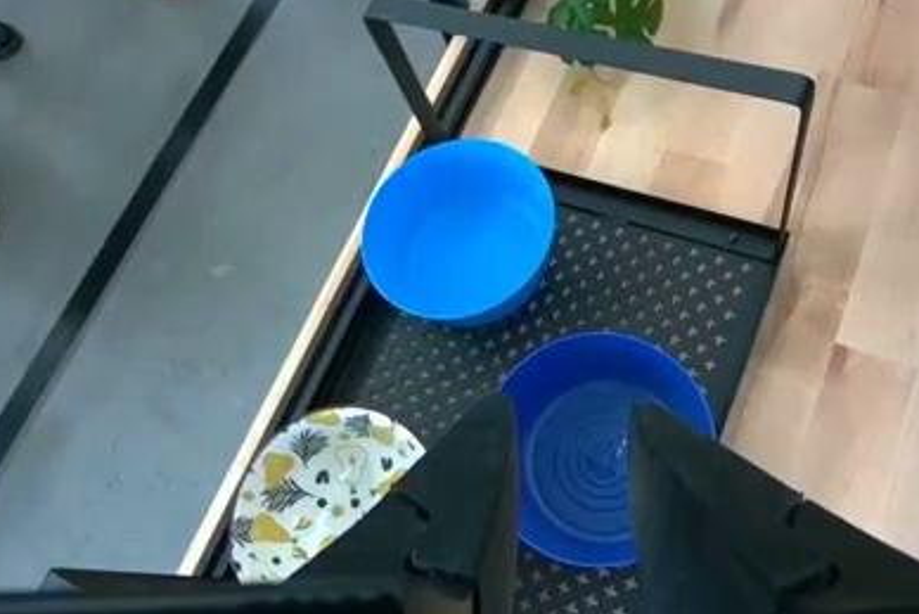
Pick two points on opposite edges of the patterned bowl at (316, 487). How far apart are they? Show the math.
Physical size ≈ 10.8 cm
Edges: (230, 555), (386, 416)
Size in pixels = √((386 − 230)² + (555 − 416)²) = 209 px
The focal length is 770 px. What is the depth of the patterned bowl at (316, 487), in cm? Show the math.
Distance from the camera = focal length × physical size ÷ size in pixels = 770 × 10.8 ÷ 209 = 39.8 cm
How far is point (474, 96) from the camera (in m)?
0.54
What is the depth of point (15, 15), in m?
2.09
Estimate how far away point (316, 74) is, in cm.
174.5
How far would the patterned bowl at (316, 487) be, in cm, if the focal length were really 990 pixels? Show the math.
Distance from the camera = focal length × physical size ÷ size in pixels = 990 × 10.8 ÷ 209 = 51.2 cm
